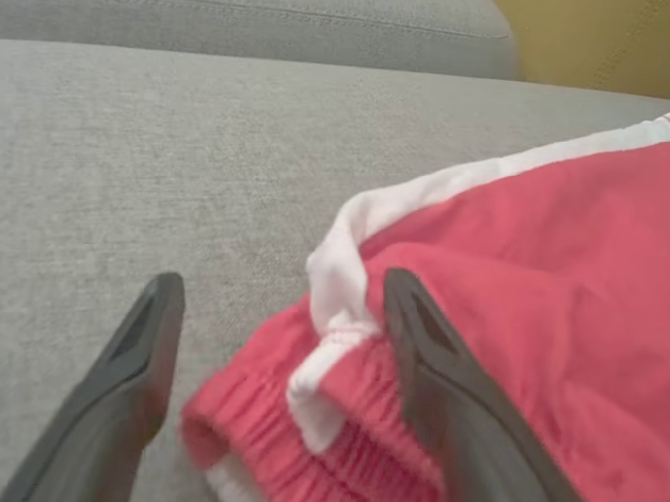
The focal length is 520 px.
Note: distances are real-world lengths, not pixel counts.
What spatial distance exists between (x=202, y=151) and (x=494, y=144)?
14.0cm

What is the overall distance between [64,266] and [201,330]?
0.129 feet

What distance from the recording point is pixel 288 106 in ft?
0.729

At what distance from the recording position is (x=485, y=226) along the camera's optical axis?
0.162 meters

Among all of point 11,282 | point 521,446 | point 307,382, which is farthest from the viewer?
point 11,282

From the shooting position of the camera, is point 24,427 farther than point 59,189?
No

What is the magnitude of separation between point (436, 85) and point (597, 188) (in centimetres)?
11.5

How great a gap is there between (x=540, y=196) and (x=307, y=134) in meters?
0.088

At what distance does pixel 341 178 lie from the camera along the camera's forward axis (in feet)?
0.625

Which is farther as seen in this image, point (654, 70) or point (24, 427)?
point (654, 70)

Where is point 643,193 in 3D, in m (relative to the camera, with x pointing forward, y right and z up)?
(0.213, 0.119, 0.022)

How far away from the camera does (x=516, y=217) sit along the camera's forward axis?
0.169 metres

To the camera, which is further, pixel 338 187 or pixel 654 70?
pixel 654 70

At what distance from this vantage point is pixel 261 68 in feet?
0.803

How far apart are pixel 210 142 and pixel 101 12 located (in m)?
0.236

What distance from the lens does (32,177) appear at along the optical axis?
0.146m

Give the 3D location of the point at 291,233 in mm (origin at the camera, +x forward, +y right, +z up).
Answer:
(161, -14, 5)

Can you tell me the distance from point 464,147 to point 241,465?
0.179 metres

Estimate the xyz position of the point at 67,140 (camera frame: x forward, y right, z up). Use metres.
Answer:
(0.164, -0.089, 0.037)

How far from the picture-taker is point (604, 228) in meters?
0.190

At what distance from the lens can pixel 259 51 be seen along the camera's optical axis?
0.410 metres

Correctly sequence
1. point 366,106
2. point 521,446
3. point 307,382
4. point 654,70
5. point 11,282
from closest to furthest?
1. point 521,446
2. point 307,382
3. point 11,282
4. point 366,106
5. point 654,70

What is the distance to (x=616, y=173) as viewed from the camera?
21.5 cm
